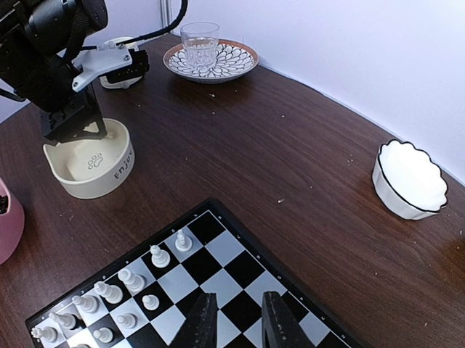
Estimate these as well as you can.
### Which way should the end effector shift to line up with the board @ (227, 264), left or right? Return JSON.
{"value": "left"}

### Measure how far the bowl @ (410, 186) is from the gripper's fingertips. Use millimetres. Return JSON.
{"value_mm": 376}

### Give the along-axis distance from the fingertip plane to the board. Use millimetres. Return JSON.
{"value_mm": 123}

